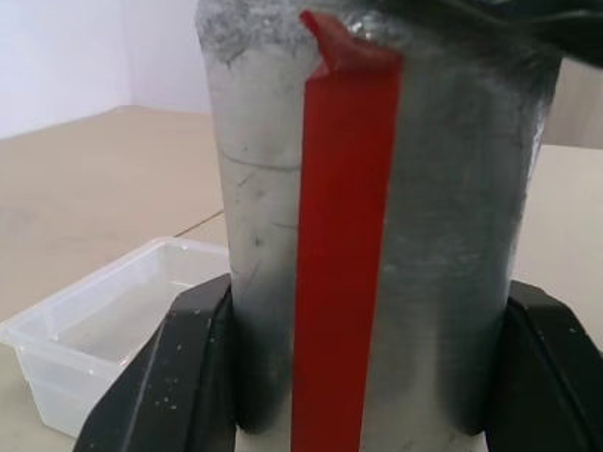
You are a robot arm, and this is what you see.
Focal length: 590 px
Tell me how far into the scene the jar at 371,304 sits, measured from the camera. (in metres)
0.069
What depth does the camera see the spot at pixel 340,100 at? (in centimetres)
6.3
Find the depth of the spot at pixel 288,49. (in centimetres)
6.3
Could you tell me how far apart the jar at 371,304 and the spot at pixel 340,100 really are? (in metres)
0.024
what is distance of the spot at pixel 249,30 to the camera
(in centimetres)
6.4
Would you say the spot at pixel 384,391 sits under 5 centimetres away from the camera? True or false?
False
